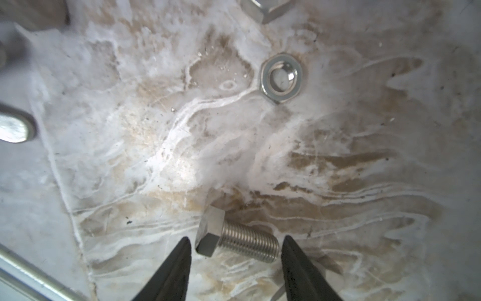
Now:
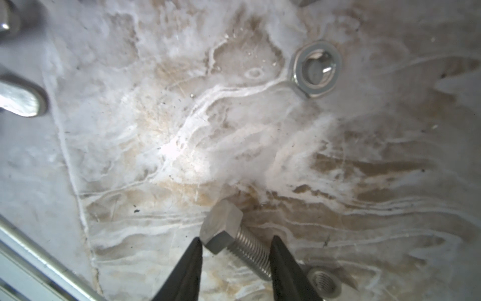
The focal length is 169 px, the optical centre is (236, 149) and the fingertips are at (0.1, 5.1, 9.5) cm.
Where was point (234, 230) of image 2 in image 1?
[219, 228]
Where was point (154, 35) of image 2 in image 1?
[133, 58]
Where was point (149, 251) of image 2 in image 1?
[144, 260]
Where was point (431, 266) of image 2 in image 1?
[406, 245]
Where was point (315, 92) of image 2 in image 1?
[281, 99]
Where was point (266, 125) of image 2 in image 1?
[244, 130]
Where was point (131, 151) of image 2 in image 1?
[119, 165]
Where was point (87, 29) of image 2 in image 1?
[70, 57]
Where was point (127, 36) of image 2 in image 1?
[108, 60]
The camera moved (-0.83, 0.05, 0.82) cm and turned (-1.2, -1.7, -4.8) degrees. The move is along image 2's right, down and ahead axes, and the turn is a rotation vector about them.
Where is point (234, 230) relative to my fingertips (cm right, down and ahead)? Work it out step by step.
Same point in image 1: (219, 228)
Lens distortion: small
With the camera's turn undone = (219, 228) rotated by (1.2, 1.7, 4.8) degrees = (218, 222)
Shift in x = 218 - 234 = -16 px
Pixels from centre = 218 - 236 = -18 px
Depth = (focal length * move right - pixels from centre * move ahead) / shift = (169 * (-0.83) - (-18) * 0.82) / (-16) = (-140.27 - (-14.76)) / (-16) = -125.51 / (-16) = 7.8 cm
Right of the camera ~ -0.1 cm
Down from the camera ~ 3.5 cm
Offset = (right, down, depth) - fingertips = (-0.1, 3.5, 7.8) - (0.1, 5.1, 9.5) = (-0.2, -1.6, -1.7) cm
Between the fingers? no
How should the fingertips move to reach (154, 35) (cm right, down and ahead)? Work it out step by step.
Same point in image 1: (133, 58)
Lens distortion: small, but non-square pixels can throw off triangulation
Depth by eye ~ 8.4 cm
Right of the camera ~ -4.1 cm
Down from the camera ~ -5.3 cm
Offset = (right, down, depth) - fingertips = (-4.1, -5.3, 8.4) - (0.1, 5.1, 9.5) = (-4.2, -10.4, -1.1) cm
Between the fingers? no
